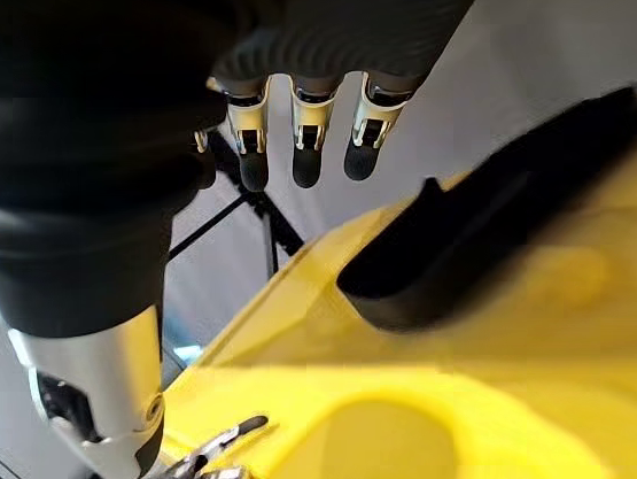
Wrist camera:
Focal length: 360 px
What's the 3D distance pixel x=84, y=386 to pixel x=68, y=291? Report lengths in centimeters. A rough figure will do.
=> About 3 cm.
farther from camera: pixel x=80, y=335 or pixel x=245, y=74?
=> Pixel x=245, y=74.
what depth is pixel x=68, y=291 at
Report lengths in centimeters. A rough figure will do.
=> About 6 cm.
distance from camera to pixel x=84, y=386? Report lengths in centimeters. A rough figure will do.
=> About 7 cm.
